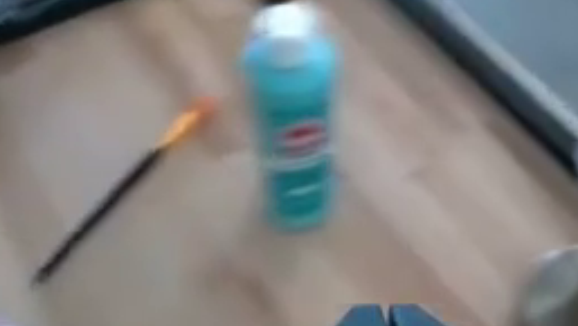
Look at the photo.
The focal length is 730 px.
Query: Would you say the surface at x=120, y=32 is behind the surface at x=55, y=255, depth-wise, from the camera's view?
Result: yep
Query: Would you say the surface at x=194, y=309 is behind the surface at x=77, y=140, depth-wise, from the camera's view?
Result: nope
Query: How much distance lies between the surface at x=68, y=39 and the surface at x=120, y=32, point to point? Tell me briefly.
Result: My estimate is 4.2 cm.
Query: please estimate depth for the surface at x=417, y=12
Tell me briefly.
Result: Approximately 61.9 cm.
